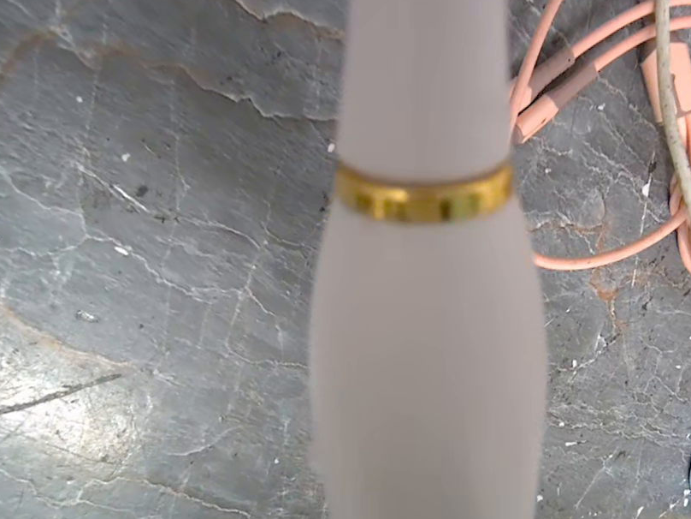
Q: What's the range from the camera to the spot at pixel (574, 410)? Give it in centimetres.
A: approximately 22.0 cm
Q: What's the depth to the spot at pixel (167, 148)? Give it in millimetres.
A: approximately 160 mm
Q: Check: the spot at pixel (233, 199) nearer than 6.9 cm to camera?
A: no
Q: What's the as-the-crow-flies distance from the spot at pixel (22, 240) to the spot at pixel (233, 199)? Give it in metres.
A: approximately 0.050 m
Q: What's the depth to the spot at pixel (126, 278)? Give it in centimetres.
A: approximately 16.4 cm
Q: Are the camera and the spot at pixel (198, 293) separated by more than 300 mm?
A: no
